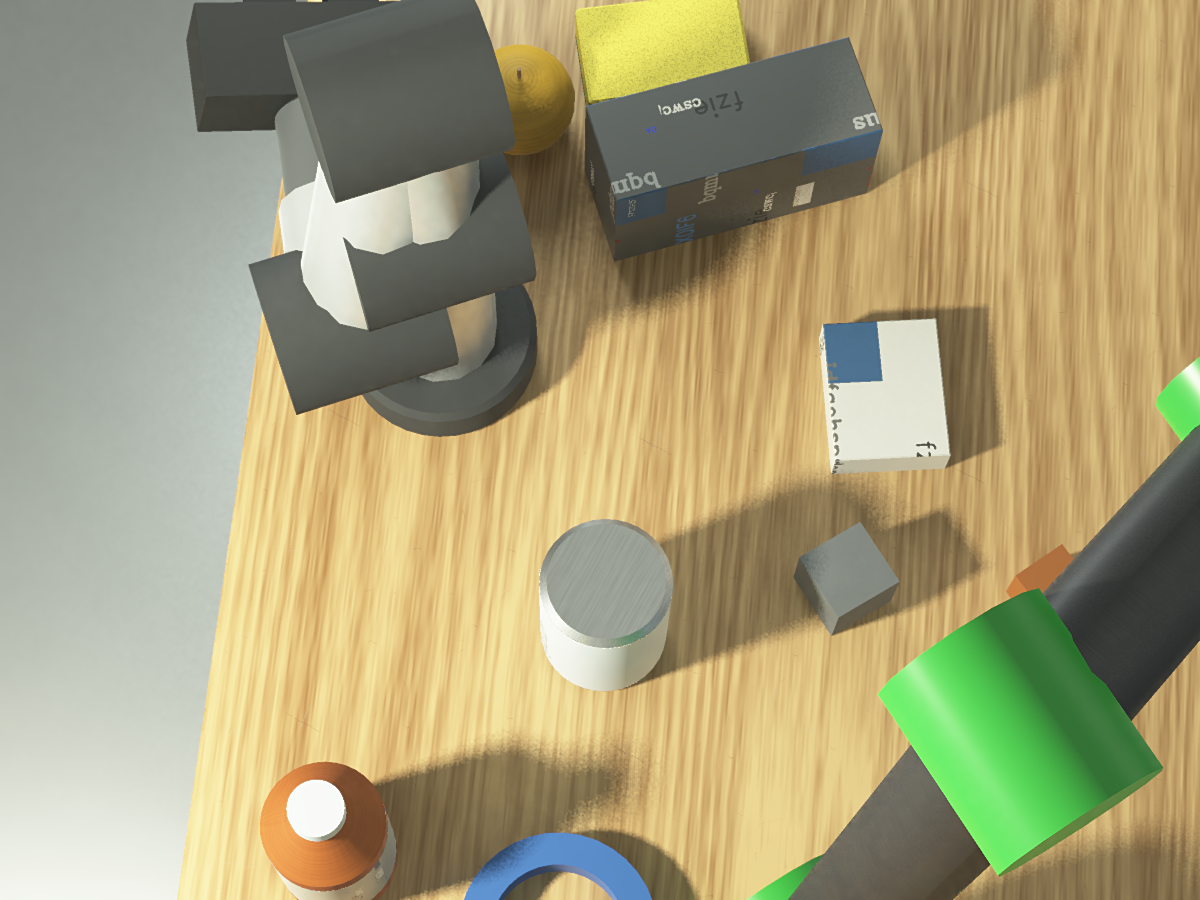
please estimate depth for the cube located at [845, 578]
1.49 m
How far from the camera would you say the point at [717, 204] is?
1.56 m
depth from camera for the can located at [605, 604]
1.41 m
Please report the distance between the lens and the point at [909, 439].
1.53 m
